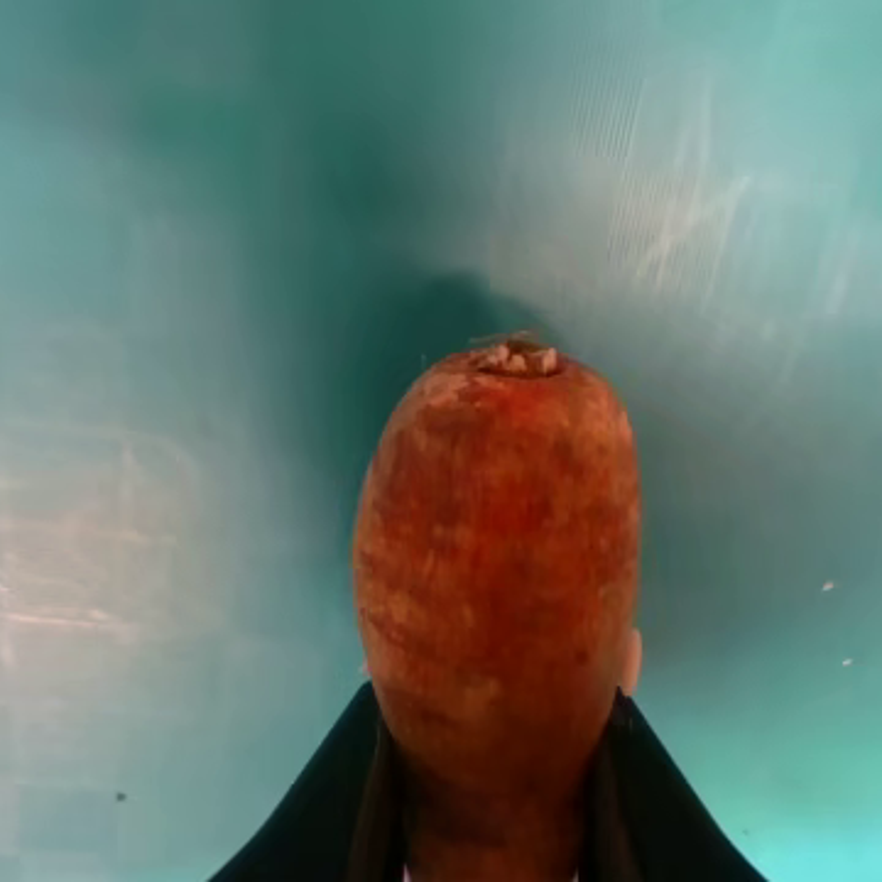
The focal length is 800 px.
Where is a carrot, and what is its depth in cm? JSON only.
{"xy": [498, 525], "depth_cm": 6.8}
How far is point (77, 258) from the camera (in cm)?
8.1
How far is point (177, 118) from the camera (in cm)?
7.8
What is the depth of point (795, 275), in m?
0.091
